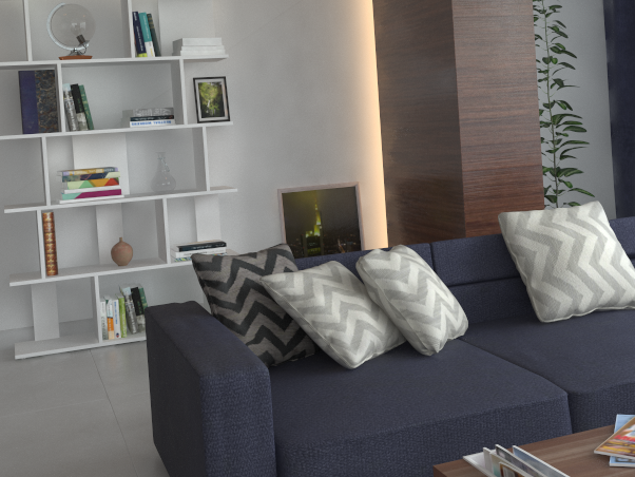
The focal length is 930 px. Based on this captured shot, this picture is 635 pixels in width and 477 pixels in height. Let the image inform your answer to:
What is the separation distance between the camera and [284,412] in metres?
2.60

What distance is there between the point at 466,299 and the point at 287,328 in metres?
0.76

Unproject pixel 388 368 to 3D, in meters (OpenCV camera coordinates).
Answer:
(0.22, 0.39, 2.87)

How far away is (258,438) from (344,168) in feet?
10.9

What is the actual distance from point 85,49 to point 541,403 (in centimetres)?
322

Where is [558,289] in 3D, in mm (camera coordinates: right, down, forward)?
(853, 183, 3277)

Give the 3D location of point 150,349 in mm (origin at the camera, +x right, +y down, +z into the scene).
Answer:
(-543, 358, 3176)

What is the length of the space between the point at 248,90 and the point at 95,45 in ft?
2.83

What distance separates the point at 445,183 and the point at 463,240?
1.25 metres

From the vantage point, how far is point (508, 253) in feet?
11.6

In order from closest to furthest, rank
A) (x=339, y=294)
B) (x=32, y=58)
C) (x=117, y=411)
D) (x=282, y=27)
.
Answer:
(x=339, y=294)
(x=117, y=411)
(x=32, y=58)
(x=282, y=27)

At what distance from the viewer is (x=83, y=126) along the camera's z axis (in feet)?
16.0

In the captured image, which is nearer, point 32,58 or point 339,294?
point 339,294

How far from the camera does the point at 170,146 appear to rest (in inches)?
205

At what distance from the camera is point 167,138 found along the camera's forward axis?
17.1 feet

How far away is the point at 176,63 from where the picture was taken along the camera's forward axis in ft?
16.3

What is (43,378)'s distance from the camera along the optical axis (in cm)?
443

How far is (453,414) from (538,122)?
8.11 ft

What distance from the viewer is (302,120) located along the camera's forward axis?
543 centimetres

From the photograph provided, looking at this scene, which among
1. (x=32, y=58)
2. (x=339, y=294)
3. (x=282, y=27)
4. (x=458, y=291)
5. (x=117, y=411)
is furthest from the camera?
(x=282, y=27)

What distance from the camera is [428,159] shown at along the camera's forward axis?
4.85m

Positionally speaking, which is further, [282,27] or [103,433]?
[282,27]

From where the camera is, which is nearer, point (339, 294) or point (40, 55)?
point (339, 294)
